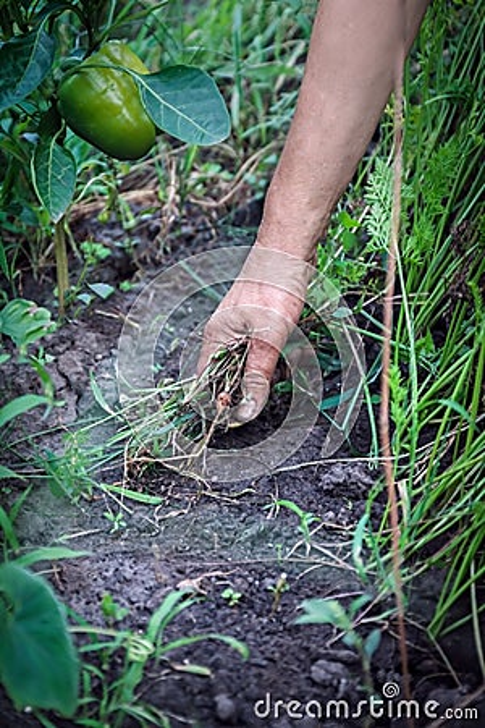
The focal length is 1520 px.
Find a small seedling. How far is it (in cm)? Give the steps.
Position in the image: (345, 626)
Edge pixels: (316, 599), (372, 689)
Size in the image = √((372 − 316)² + (689 − 599)²) = 106 px
Actual size ≈ 7.6 cm
Depth = focal length × actual size / size in the image = 1520 × 7.6 / 106 = 109.0 cm
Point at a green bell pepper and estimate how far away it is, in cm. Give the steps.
Position in the image: (107, 102)
Edge pixels: (91, 55), (128, 159)
Size in the image = √((128 − 91)² + (159 − 55)²) = 110 px
Actual size ≈ 9.3 cm
Depth = focal length × actual size / size in the image = 1520 × 9.3 / 110 = 128.5 cm
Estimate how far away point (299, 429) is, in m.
1.323
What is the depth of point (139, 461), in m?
1.284
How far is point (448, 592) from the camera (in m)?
1.158
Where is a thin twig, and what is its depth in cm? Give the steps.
Position in the image: (385, 380)
Edge pixels: (400, 65), (404, 696)
Size in the image = √((404 − 400)² + (696 − 65)²) = 631 px
Actual size ≈ 44.3 cm
Depth = focal length × actual size / size in the image = 1520 × 44.3 / 631 = 106.7 cm
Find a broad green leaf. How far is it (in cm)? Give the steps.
Position in the image: (185, 104)
Edge pixels: (133, 73), (228, 133)
Size in the image = √((228 − 133)² + (133 − 73)²) = 112 px
Actual size ≈ 9.5 cm
Depth = focal length × actual size / size in the image = 1520 × 9.5 / 112 = 128.9 cm
